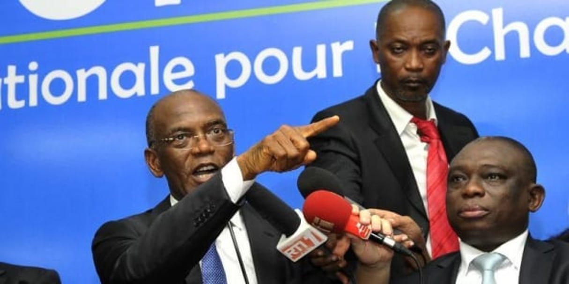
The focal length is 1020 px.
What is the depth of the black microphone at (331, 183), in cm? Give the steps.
Edge pixels: (297, 177), (422, 238)
Actual size parallel to the image plane ≈ 34.6 cm
Apparent size = √((422 − 297)² + (238 − 177)²) = 139 px
Depth = focal length × actual size ÷ apparent size = 1020 × 34.6 ÷ 139 = 253.9 cm
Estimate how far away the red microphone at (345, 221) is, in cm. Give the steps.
Edge pixels: (306, 220), (413, 253)
Actual size parallel to the image plane ≈ 25.7 cm
Apparent size = √((413 − 306)² + (253 − 220)²) = 112 px
Depth = focal length × actual size ÷ apparent size = 1020 × 25.7 ÷ 112 = 234.1 cm
